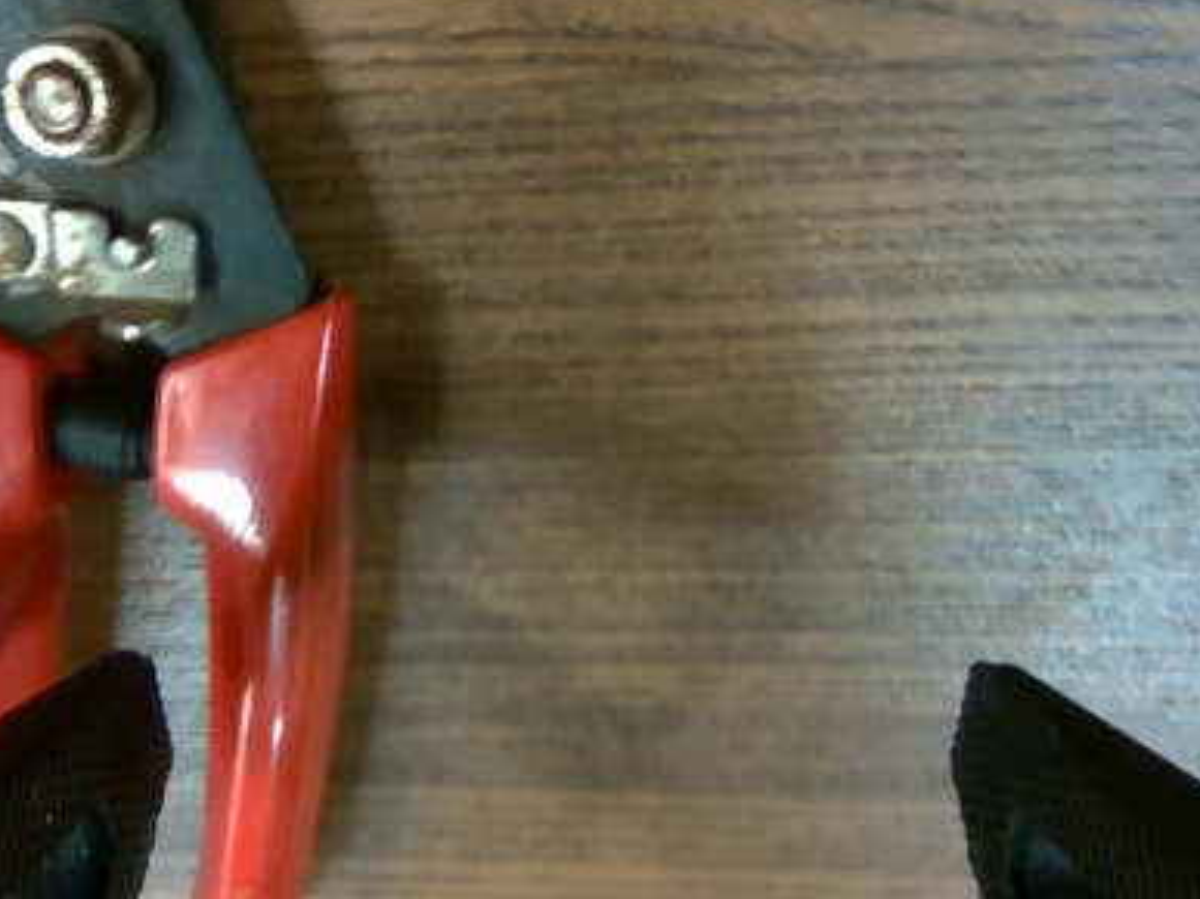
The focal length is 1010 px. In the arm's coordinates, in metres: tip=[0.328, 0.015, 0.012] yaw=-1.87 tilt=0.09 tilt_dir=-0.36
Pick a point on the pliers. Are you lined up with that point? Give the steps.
Pliers: at (94, 330)
Going straight down, the gripper lands at: (556, 566)
Offset right in the picture ≈ -0.047 m
Offset up in the picture ≈ 0.031 m
Picture right, in the arm's axes = (cos(yaw), sin(yaw)) = (cos(-1.87), sin(-1.87)) = (-0.295, -0.956)
Picture up, in the arm's axes = (-sin(yaw), cos(yaw)) = (0.956, -0.295)
Move = offset right × picture right + offset up × picture up = -0.047 × (-0.295, -0.956) + 0.031 × (0.956, -0.295) = (0.044, 0.036) m
Goal = tip + move = (0.328, 0.015) + (0.044, 0.036) = (0.372, 0.051) m
Length of the move = √(0.044² + 0.036²) = 0.057 m
Lined up (within 0.02 m)? 0.057 ≥ 0.02, so no
